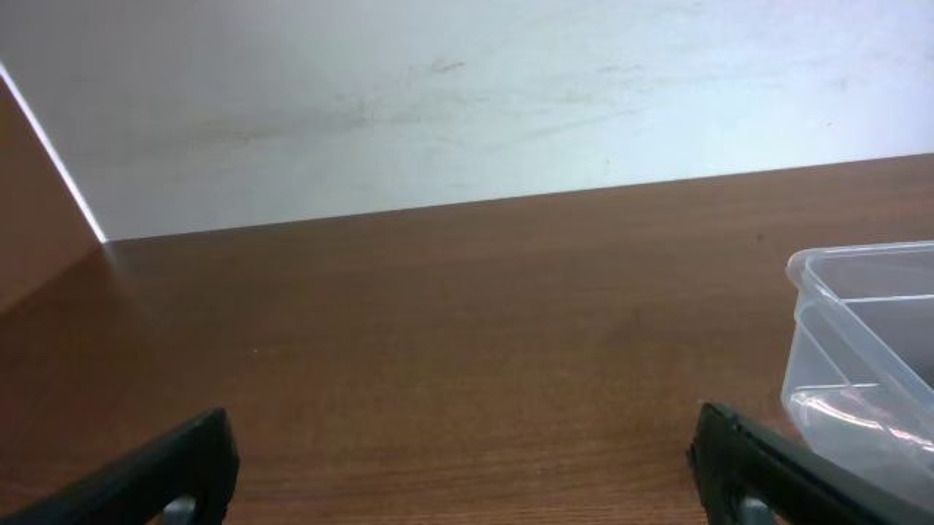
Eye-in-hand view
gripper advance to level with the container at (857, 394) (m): 0.09
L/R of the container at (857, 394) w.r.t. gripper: right
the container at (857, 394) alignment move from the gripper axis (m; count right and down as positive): 0.17, 0.07
